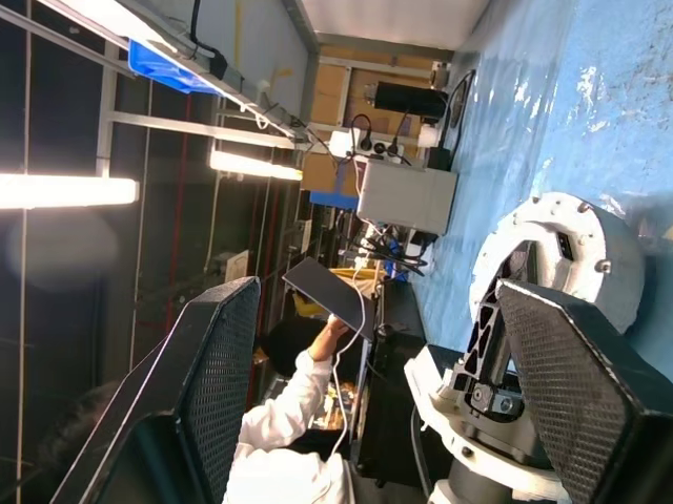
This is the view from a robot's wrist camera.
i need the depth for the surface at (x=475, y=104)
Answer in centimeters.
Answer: roughly 66.5cm
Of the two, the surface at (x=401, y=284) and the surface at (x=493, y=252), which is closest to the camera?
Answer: the surface at (x=493, y=252)
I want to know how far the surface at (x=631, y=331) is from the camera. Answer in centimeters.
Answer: roughly 19.1cm
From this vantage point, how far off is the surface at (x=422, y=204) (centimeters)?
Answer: roughly 69.4cm
